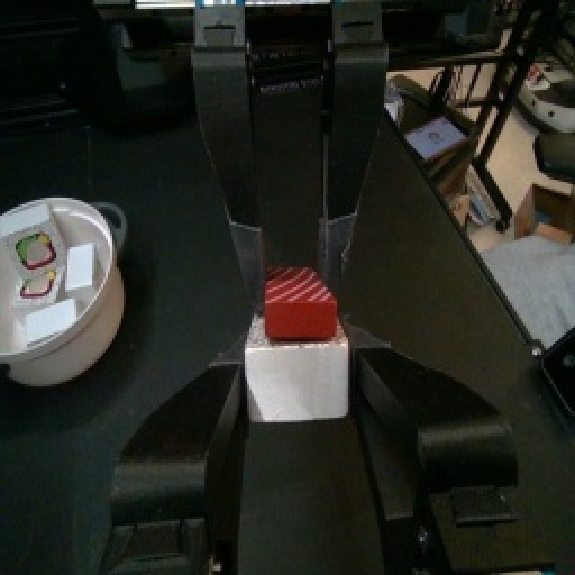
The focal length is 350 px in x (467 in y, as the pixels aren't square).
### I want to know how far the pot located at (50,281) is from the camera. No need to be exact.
30 cm

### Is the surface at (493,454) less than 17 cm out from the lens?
Yes

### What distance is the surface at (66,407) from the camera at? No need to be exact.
28 cm

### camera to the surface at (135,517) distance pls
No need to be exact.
7 cm

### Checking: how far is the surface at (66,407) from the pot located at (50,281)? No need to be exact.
8 cm

